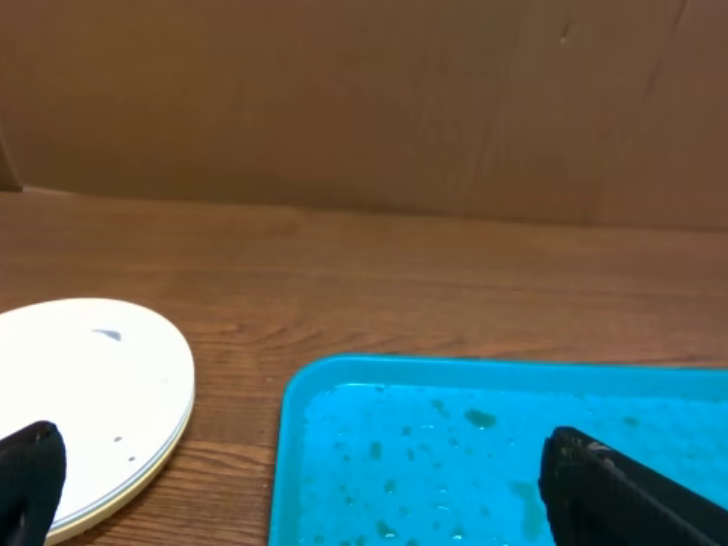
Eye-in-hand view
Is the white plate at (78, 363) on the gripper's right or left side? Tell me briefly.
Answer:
The white plate is positioned to the gripper's left.
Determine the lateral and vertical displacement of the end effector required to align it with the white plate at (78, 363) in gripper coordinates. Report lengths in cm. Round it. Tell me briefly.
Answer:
Go 15 cm to the left and 13 cm down.
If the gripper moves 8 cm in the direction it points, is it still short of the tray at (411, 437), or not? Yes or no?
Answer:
yes
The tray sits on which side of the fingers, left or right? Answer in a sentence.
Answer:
The lateral correction needed for the tray is to the right.
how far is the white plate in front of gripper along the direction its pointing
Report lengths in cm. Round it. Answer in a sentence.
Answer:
The axial distance from the jaws to the white plate is 20 cm.
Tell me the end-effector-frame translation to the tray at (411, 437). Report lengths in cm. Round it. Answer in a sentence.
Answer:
It's 7 cm to the right, 15 cm down and 15 cm forward.
